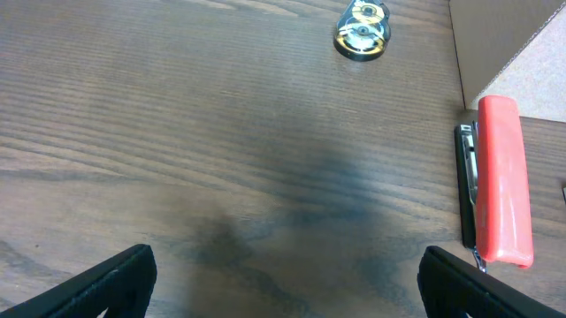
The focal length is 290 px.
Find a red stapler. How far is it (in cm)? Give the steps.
Position in the image: (490, 148)
Endpoints: (486, 96), (499, 259)
Span in pixels = sqrt((499 - 486)^2 + (259 - 96)^2) = 164 px
True span: about 9.7 cm
Depth = focal length * true span / span in pixels = 290 * 9.7 / 164 = 17.2 cm
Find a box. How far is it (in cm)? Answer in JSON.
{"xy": [509, 31], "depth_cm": 18.2}
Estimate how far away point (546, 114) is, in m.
0.207
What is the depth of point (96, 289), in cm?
6.9
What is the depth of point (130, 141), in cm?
20.4
